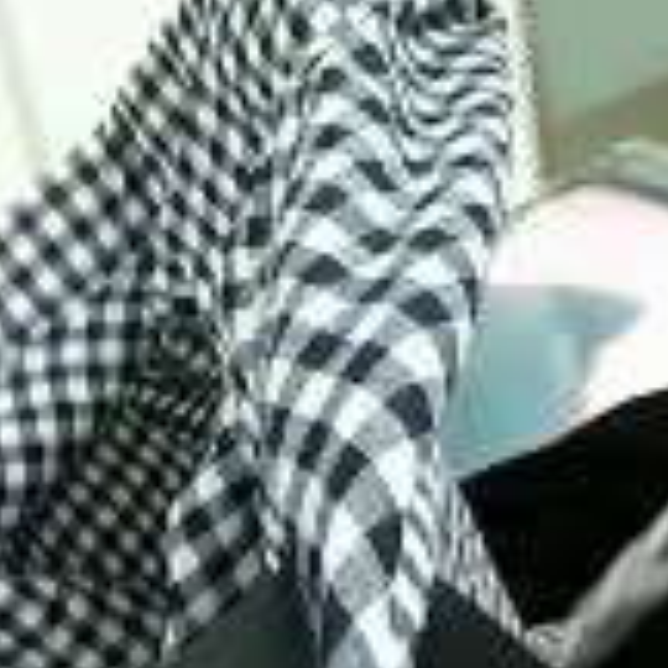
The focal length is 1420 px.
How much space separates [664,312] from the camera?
1211 mm

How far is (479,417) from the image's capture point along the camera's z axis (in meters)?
1.100

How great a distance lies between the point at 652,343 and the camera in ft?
3.809

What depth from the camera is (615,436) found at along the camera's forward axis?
38.84 inches

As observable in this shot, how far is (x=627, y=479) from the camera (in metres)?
0.935
